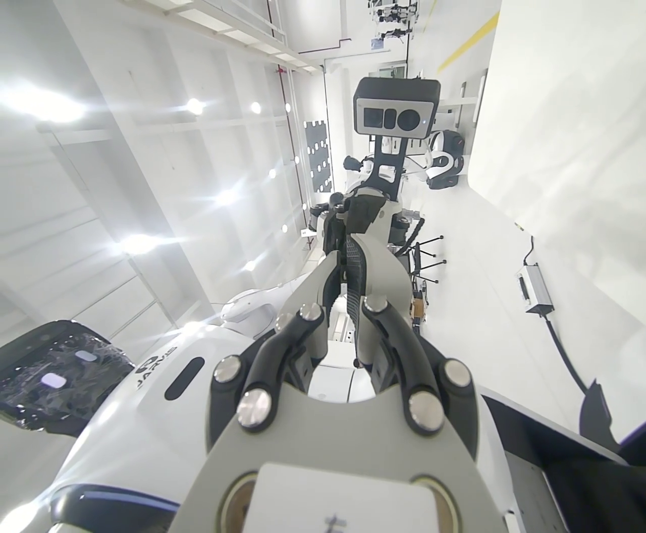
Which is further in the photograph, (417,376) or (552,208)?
(552,208)

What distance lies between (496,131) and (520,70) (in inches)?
3.84

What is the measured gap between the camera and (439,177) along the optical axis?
8.748 ft

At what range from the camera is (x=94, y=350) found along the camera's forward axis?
18.25 inches

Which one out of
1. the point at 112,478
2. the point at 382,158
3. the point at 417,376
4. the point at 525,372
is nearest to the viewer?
the point at 417,376

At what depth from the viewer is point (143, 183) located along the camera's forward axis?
388.5cm

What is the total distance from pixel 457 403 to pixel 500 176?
480 millimetres

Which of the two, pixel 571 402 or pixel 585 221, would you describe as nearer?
pixel 585 221

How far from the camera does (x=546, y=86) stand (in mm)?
308

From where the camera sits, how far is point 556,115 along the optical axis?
0.289m

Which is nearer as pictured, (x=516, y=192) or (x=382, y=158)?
(x=382, y=158)

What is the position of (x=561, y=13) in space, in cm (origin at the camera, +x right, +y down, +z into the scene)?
(27.6, -29.6, 27.9)

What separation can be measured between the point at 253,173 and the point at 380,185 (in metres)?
6.595

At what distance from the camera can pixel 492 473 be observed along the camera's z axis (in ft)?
0.852

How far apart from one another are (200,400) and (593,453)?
26.40 inches

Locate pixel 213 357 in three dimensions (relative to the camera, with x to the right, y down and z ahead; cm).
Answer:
(-22.6, 18.9, 39.3)

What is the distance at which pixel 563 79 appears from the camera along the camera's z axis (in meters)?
0.278

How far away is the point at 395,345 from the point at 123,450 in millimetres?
443

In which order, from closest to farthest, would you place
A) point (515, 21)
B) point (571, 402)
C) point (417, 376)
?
point (417, 376) < point (515, 21) < point (571, 402)

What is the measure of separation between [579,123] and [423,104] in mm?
229

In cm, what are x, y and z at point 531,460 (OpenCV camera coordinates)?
(37.1, 41.4, 44.0)

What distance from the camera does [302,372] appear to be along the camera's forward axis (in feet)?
0.255

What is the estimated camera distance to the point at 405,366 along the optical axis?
0.066 metres
